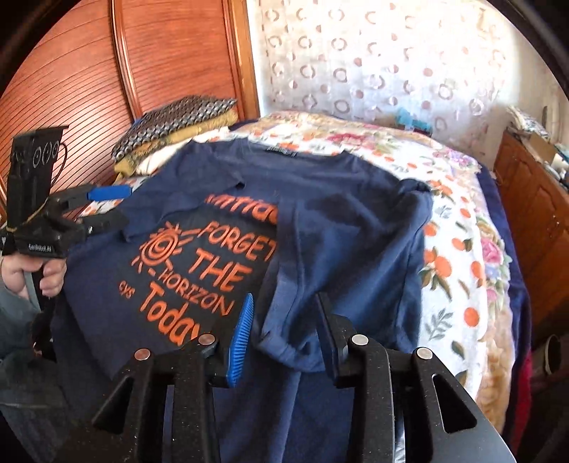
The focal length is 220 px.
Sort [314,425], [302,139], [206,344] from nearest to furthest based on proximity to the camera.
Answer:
[206,344]
[314,425]
[302,139]

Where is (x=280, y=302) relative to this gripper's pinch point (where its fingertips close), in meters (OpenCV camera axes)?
(-0.001, 0.007, 0.034)

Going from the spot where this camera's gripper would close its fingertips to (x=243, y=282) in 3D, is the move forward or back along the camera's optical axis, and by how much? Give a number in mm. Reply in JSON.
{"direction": "forward", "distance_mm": 79}

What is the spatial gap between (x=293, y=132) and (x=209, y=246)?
40.70 inches

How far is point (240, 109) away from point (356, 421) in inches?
59.95

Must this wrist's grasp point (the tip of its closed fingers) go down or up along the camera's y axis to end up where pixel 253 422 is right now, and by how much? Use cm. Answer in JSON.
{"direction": "down", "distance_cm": 9.0}

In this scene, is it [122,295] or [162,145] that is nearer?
[122,295]

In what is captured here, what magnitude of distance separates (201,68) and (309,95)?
126.1 cm

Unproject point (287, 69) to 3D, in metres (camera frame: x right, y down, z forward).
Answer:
(0.074, -1.698, 1.624)

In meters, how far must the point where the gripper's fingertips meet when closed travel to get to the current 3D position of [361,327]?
0.080

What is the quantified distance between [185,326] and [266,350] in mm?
94

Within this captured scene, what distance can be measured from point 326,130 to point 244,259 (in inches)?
44.81

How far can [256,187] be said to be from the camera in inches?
12.04

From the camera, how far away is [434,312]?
0.528ft

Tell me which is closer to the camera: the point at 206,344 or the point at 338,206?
the point at 206,344

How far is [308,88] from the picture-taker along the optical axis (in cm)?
169.3

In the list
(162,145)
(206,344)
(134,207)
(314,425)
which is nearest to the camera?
(206,344)

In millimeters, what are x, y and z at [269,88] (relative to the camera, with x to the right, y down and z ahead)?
(-108, -1622, 1846)

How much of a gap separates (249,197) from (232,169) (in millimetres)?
85

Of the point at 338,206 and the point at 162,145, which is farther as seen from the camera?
the point at 162,145

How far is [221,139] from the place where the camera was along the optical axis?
45.4 cm

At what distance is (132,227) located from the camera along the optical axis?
0.265m

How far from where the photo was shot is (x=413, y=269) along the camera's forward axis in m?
0.184

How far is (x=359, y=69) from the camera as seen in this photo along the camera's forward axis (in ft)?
4.448

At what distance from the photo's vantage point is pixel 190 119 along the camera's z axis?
40.0 centimetres

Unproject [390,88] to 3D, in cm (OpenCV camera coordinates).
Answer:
(95.0, -135.6, 135.3)

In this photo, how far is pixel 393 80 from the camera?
1.288 metres
